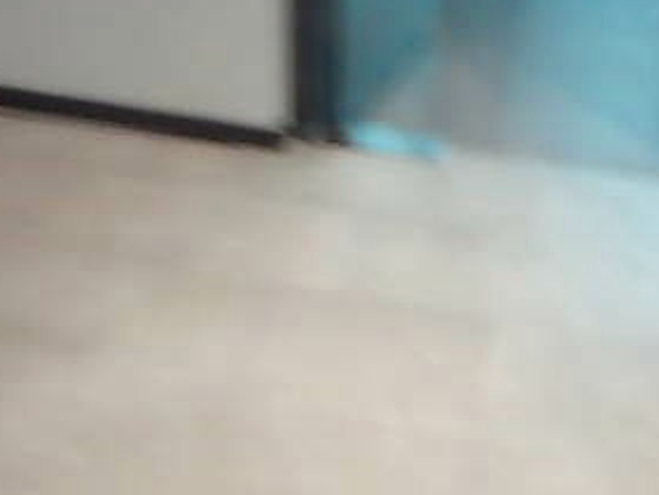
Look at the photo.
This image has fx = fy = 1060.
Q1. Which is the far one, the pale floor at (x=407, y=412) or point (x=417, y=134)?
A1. point (x=417, y=134)

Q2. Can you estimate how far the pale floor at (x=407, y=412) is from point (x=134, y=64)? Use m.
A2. 1.29 metres

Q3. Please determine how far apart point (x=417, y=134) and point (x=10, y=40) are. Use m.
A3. 0.98 metres

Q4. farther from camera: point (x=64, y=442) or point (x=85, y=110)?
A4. point (x=85, y=110)

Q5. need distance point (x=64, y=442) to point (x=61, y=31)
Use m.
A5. 1.29 metres

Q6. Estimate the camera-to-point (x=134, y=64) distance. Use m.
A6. 2.62 metres

